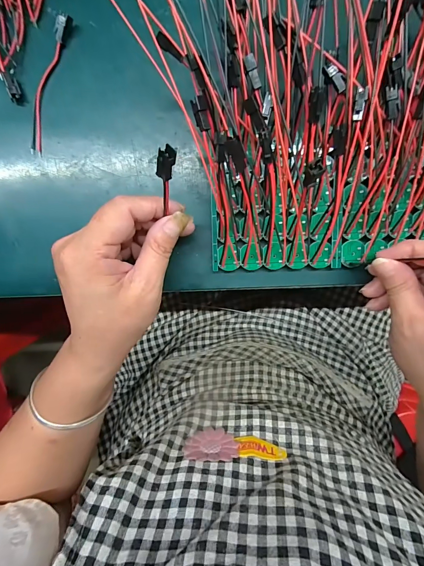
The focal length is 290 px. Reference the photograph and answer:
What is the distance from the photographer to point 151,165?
23.9 cm

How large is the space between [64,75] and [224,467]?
0.32 metres

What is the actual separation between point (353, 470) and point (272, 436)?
5.7 cm

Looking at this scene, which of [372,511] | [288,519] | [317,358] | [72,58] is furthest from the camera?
[317,358]

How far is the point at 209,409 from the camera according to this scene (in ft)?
0.80

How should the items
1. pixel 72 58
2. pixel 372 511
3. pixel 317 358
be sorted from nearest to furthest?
pixel 372 511
pixel 72 58
pixel 317 358

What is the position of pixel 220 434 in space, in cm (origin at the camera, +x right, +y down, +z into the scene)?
(0.6, 11.7, 22.0)

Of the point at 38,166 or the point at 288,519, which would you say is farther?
the point at 38,166

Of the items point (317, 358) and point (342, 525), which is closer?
point (342, 525)

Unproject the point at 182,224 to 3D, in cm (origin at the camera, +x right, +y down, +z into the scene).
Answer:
(-2.0, -3.9, 19.6)

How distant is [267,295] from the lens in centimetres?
39.3

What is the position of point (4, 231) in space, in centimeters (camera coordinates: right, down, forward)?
(-17.5, -4.3, 24.4)

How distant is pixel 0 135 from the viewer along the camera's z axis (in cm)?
23.5

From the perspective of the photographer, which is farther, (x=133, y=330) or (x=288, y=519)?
(x=133, y=330)

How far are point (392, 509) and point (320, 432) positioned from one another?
5.8 cm

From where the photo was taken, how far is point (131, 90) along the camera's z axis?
0.771 ft

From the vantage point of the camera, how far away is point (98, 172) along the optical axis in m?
0.24

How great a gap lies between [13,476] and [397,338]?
31.7cm

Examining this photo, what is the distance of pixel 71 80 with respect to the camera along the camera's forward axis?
23.3 centimetres

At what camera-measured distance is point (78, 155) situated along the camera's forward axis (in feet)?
0.78

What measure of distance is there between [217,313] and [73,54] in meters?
0.29

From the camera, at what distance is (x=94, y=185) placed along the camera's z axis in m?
0.24

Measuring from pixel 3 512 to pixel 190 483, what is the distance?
0.16 metres
